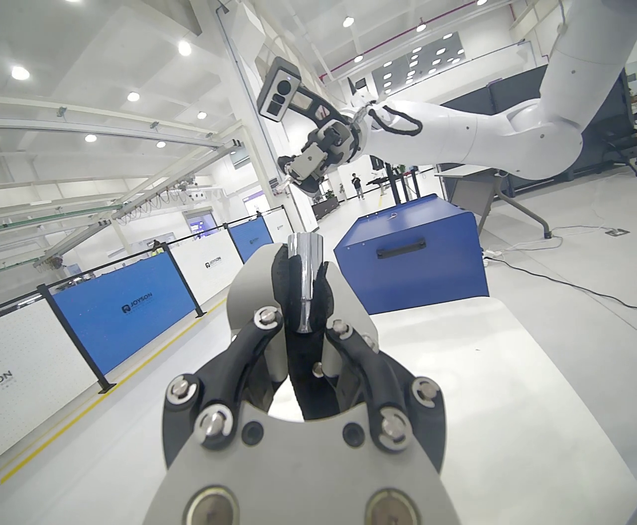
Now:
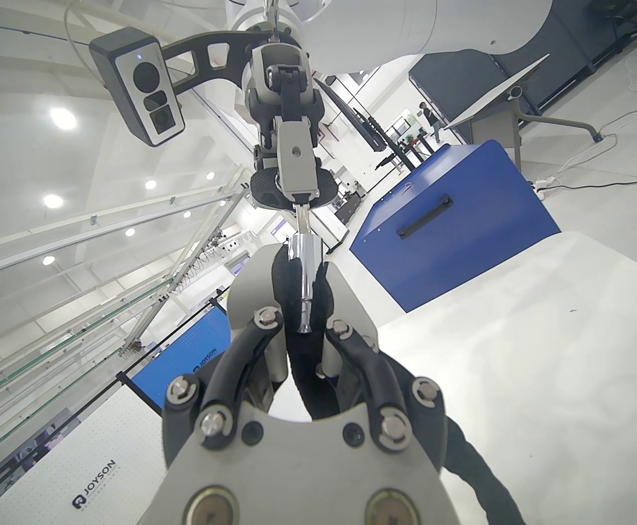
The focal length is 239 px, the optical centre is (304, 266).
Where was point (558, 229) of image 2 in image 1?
[488, 294]
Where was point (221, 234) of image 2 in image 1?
[192, 181]
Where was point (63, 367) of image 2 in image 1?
out of view
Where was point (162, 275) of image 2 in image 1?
[111, 198]
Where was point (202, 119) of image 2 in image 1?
[218, 56]
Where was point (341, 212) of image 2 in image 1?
[317, 207]
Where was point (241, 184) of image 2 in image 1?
[232, 139]
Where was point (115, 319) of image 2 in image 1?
[41, 226]
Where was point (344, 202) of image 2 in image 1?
[323, 199]
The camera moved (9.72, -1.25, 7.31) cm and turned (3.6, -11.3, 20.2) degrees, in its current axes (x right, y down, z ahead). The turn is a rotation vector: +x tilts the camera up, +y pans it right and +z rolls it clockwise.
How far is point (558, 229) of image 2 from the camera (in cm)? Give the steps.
In image 1: (488, 294)
Lens distortion: too large to triangulate
Depth by eye ≈ 48.5 cm
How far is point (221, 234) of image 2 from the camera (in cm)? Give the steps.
In image 1: (192, 181)
Lens distortion: small
Without the rotation = (192, 181) rotated by (-3.6, 11.3, -20.2) degrees = (228, 235)
Shift in x = 228 − 221 = 7 px, too small to triangulate
Depth by eye ≈ 694.7 cm
